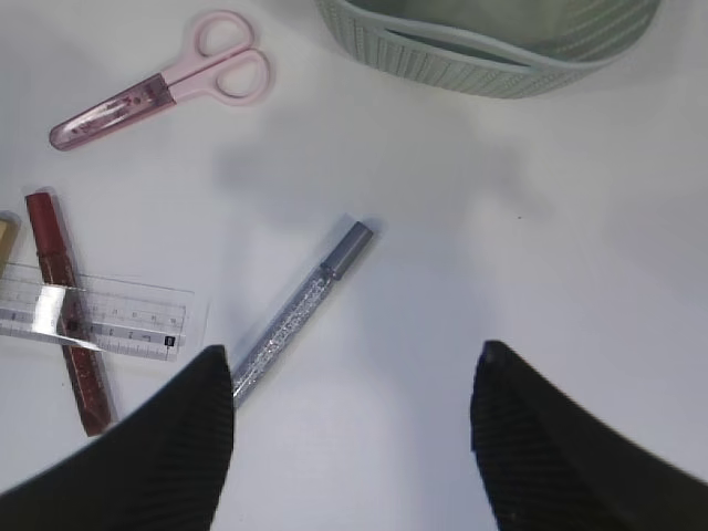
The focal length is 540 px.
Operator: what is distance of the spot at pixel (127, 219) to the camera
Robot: 29.5 cm
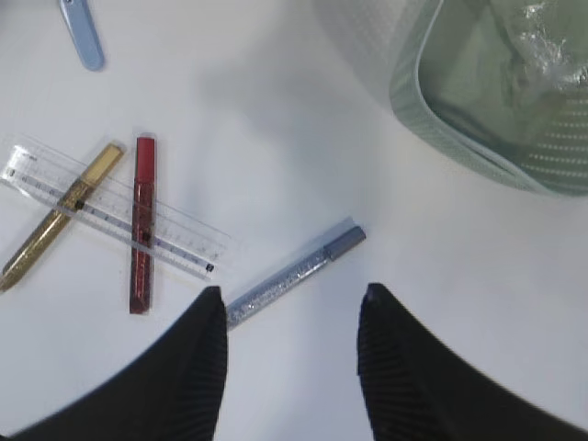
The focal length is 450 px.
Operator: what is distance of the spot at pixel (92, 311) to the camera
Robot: 33.2 cm
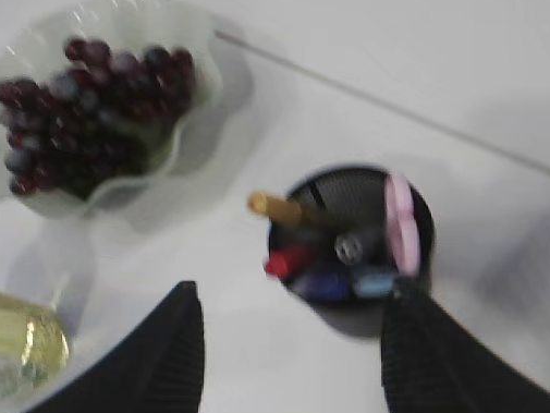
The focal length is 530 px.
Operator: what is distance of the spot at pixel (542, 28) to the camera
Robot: 40.2 cm
